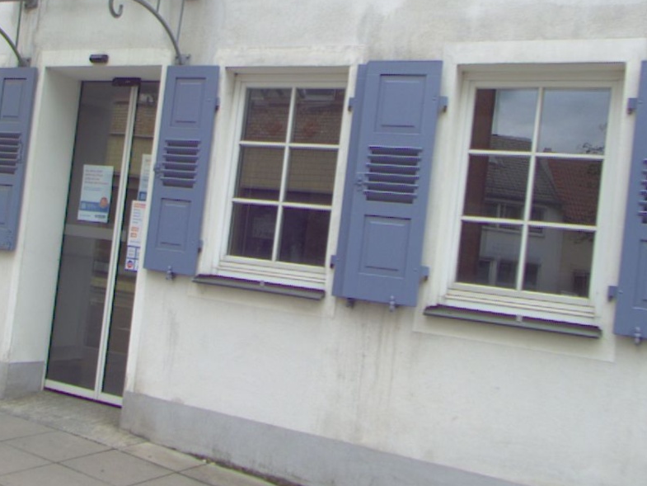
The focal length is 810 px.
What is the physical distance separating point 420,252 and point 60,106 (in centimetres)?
317

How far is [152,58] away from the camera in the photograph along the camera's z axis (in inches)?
219

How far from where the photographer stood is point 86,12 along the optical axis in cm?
581

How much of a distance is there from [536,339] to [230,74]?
8.28 ft

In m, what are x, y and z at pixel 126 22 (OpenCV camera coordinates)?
(-1.38, -1.47, 5.54)

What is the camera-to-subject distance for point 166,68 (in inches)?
217

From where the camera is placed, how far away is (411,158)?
4.61m

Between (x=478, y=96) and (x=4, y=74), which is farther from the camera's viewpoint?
(x=4, y=74)

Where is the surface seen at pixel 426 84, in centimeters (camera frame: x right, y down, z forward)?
(56, -85, 462)

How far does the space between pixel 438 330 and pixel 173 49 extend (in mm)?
2559

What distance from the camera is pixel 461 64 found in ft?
15.4

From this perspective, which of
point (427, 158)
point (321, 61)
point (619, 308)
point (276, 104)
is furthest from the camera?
point (276, 104)

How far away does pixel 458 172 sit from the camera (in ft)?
15.8

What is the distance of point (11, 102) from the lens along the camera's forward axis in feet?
19.6

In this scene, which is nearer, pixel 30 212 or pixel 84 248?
pixel 30 212

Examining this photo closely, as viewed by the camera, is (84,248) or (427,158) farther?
(84,248)

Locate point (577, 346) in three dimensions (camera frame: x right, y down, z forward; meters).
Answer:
(1.29, 0.51, 4.35)

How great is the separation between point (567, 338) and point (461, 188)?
3.29ft

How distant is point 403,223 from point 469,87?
884mm

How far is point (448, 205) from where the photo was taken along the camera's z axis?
4717 millimetres

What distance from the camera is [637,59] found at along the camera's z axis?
4.35 m

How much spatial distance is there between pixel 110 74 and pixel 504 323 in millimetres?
3377

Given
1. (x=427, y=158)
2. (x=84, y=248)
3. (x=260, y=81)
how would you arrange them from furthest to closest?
(x=84, y=248) > (x=260, y=81) > (x=427, y=158)
